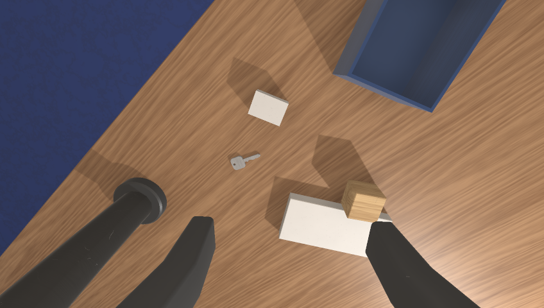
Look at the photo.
How far into the scene is the surface at (142, 201), counting from the camera? 38.6 cm
Distance of the bin @ (414, 47) from camera < 20 cm? True or false? False
Is it more than 20 cm from the camera to the key @ (242, 161)? True or false? True
Distance, the block @ (268, 107) to the bin @ (414, 47)? 21.6 cm
